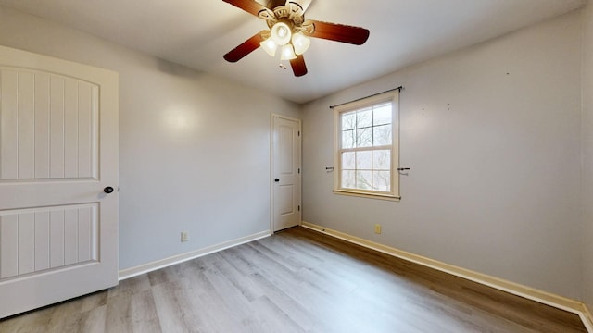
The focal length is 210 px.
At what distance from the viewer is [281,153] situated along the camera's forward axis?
144 inches

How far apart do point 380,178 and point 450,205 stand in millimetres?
875

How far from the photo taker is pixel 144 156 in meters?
2.26

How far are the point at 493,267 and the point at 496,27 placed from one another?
221 cm

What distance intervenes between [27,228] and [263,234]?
2407mm

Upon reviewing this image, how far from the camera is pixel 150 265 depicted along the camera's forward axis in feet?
7.48

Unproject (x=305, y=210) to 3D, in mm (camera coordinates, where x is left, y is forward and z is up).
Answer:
(-166, 3906, -832)

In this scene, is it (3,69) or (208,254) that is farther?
(208,254)

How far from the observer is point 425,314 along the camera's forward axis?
159cm

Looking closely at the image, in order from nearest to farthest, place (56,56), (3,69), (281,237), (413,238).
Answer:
(3,69) < (56,56) < (413,238) < (281,237)

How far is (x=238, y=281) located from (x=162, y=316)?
650mm

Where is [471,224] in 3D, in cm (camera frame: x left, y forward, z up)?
(-178, 211, -59)

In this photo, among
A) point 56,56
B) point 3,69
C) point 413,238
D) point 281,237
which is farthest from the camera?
point 281,237

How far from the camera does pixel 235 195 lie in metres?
3.04

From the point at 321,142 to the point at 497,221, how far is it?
7.92 ft

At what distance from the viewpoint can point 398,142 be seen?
8.65 ft

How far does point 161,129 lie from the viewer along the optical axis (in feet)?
7.80

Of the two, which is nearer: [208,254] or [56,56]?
[56,56]

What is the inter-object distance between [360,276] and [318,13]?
2496mm

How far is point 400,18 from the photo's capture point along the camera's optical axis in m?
1.74

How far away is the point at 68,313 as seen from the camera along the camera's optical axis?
1.60 metres

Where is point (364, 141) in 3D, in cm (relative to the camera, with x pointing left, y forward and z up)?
(-103, 311, 37)
